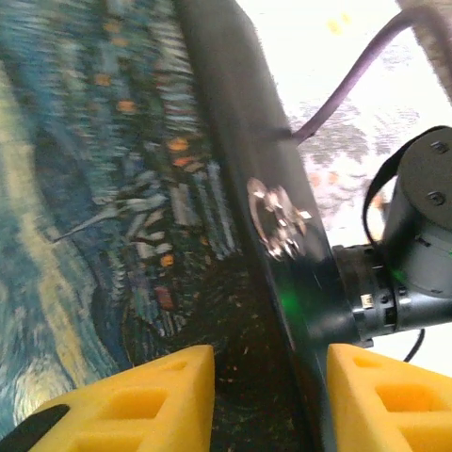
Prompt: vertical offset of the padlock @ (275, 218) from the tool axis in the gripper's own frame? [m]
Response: Up 0.03 metres.

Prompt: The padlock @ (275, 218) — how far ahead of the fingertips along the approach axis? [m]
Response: Roughly 0.03 metres.

